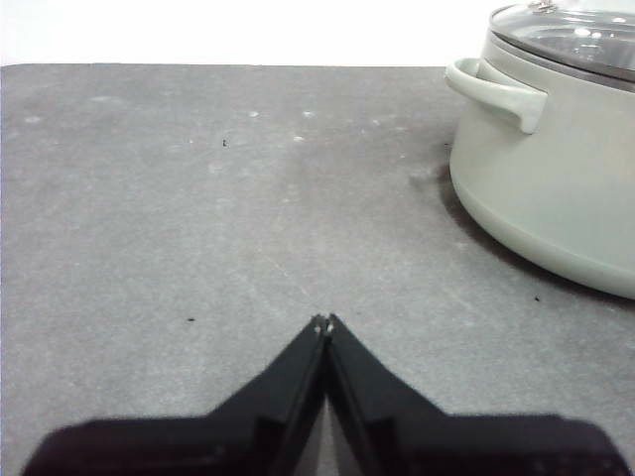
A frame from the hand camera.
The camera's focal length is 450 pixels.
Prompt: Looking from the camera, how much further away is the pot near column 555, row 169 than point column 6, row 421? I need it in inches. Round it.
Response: 2 inches

